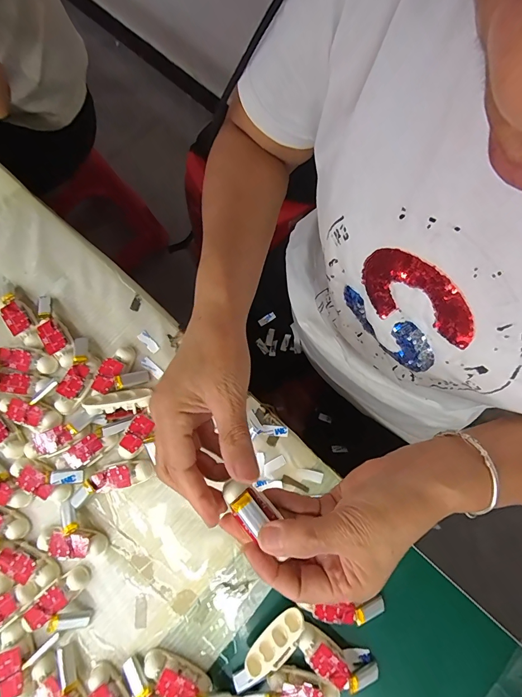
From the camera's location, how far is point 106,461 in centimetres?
35.9

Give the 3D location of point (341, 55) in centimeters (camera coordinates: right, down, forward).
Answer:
(4.9, -17.9, 21.4)

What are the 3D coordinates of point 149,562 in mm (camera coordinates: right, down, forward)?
(-110, 210, 341)

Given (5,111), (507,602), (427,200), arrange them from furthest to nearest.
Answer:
(507,602)
(5,111)
(427,200)

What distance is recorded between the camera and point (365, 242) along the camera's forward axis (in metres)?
0.264

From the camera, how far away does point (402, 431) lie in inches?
19.69

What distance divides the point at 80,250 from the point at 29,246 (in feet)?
0.191

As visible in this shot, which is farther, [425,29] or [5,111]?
[5,111]

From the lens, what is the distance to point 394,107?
20.0 cm

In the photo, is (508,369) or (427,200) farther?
(508,369)

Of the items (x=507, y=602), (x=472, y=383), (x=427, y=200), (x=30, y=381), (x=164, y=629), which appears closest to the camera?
(x=427, y=200)

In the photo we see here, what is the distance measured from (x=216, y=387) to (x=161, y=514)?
195 mm

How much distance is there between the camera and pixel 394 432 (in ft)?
1.679

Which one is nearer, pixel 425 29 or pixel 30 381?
pixel 425 29

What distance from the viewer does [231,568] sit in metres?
0.339

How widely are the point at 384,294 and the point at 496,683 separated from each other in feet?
1.200

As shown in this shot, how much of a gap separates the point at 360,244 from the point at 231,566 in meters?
0.319

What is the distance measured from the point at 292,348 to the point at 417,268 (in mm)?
311

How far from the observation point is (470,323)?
0.786ft

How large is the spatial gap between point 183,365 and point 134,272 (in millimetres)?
932

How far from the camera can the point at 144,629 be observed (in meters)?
0.328

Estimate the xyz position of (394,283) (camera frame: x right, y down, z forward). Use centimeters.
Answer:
(10.0, -4.8, 26.0)

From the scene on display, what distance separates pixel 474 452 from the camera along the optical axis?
25.9 cm
